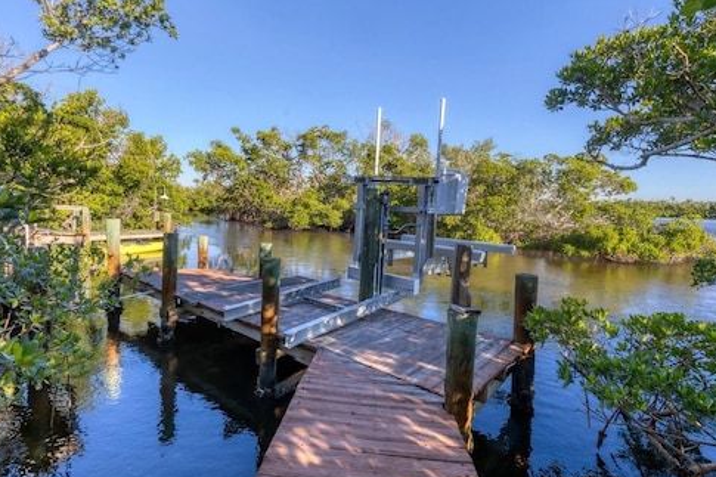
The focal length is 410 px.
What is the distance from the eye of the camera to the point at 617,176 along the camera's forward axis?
2421cm

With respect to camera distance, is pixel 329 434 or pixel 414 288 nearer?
pixel 329 434

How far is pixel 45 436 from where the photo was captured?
5.41 metres

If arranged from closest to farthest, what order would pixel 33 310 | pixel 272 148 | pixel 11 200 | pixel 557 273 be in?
pixel 11 200, pixel 33 310, pixel 557 273, pixel 272 148

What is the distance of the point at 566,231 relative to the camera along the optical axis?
2469 cm

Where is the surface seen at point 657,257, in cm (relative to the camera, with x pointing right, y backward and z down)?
(1560, -2074, 97)

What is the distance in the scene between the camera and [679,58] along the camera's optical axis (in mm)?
4403

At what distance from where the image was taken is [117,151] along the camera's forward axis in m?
23.8

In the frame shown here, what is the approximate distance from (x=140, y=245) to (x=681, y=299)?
20107mm

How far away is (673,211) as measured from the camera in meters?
15.2

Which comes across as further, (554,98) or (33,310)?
(554,98)

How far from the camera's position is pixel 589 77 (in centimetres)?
537

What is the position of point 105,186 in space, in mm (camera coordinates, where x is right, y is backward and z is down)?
(-11295, -18505, -2361)

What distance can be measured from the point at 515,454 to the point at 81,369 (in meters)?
5.50

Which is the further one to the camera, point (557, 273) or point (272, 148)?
point (272, 148)

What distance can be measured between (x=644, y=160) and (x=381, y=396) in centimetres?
452

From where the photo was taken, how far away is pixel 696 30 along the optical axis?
4.65 meters

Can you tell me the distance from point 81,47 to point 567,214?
2454 cm

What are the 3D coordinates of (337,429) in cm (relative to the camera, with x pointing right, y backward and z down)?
(-19, -397, 180)

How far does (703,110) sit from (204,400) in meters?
7.52

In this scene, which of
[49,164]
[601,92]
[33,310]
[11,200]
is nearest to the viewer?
[11,200]

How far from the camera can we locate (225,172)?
36809mm

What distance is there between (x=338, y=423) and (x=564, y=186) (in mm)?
23622
